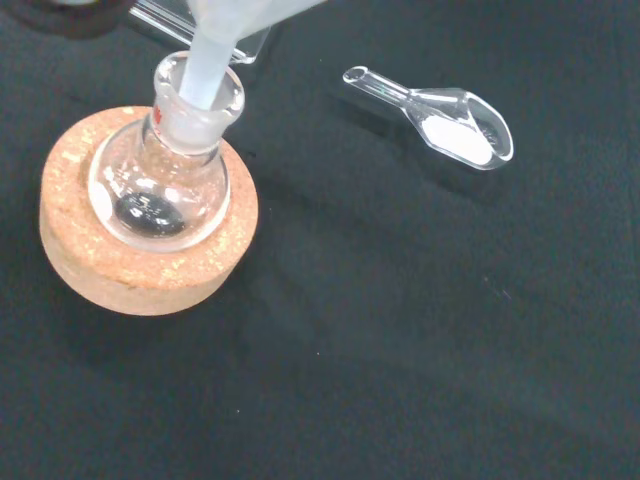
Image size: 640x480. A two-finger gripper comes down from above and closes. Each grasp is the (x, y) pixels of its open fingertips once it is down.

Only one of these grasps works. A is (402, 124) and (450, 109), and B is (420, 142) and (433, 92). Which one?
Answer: B

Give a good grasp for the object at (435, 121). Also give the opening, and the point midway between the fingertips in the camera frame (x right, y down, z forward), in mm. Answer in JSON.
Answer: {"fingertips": [[426, 154], [436, 86]], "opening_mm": 54, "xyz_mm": [62, -69, 347]}

